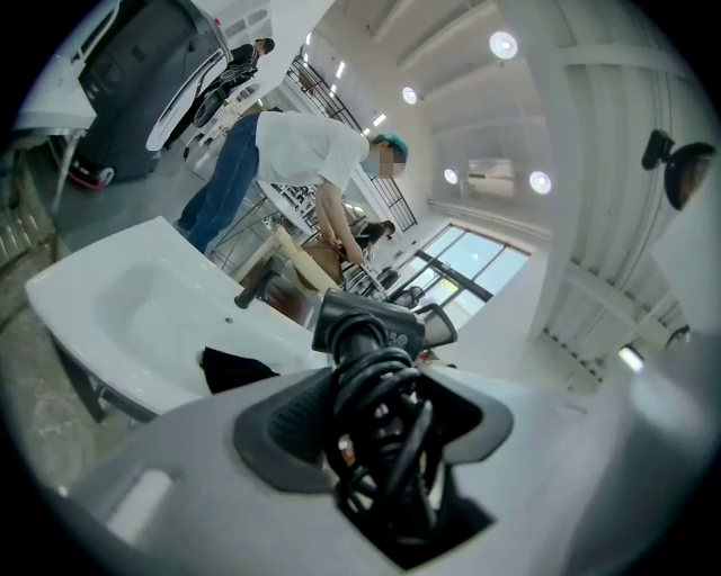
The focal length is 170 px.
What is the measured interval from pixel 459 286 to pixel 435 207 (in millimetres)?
3856

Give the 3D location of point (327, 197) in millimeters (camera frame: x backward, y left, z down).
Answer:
(-698, 185, -398)

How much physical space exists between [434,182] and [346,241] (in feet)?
23.792

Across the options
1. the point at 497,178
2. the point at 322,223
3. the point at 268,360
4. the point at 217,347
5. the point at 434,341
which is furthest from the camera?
the point at 497,178

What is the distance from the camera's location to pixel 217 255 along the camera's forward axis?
1.163 m

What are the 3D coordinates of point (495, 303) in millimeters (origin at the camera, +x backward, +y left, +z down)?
(-3502, -3000, 403)

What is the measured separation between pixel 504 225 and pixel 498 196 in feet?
3.131

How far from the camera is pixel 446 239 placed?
19.615 ft

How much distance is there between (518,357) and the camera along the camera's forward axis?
2.592 metres

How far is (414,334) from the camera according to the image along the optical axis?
180 millimetres

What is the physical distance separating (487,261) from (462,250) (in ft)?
3.277

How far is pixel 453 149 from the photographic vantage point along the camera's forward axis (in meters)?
4.524

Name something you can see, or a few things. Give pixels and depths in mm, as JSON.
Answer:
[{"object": "bag", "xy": [233, 366], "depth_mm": 374}]

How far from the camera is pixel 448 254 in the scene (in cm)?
555.9

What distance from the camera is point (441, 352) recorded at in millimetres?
3646

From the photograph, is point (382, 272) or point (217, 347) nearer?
point (217, 347)

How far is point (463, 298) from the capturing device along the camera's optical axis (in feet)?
14.534

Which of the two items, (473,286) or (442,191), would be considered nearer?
(473,286)
